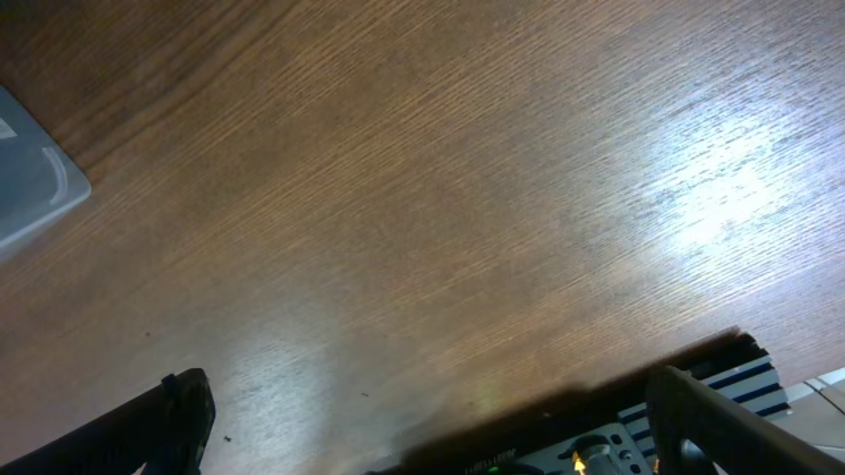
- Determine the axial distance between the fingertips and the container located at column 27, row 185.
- 16.9 cm
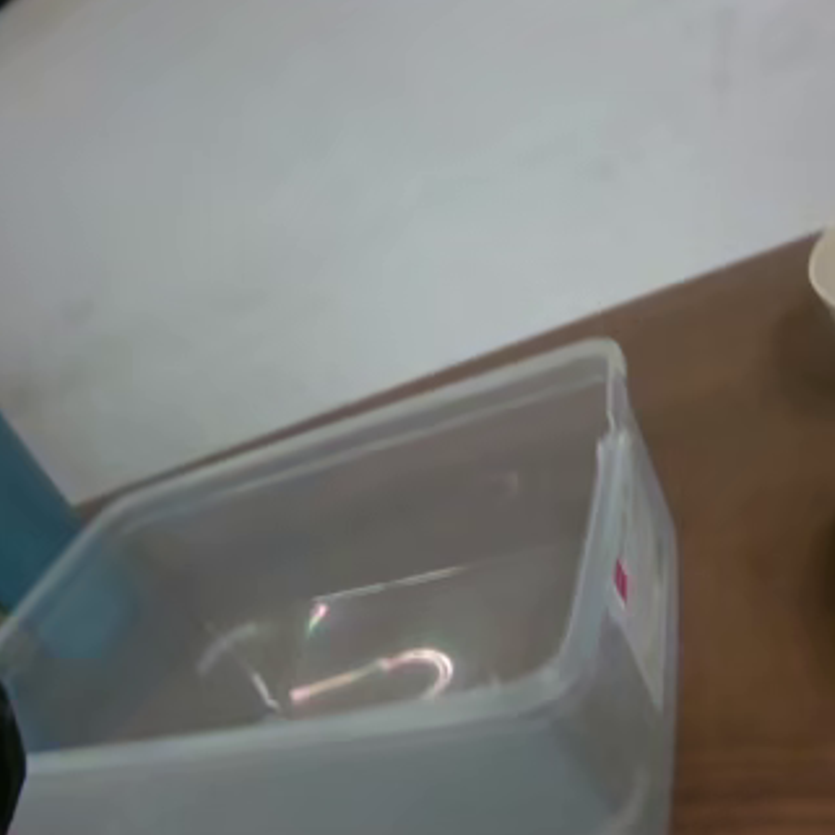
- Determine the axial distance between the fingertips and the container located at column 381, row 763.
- 11.0 cm
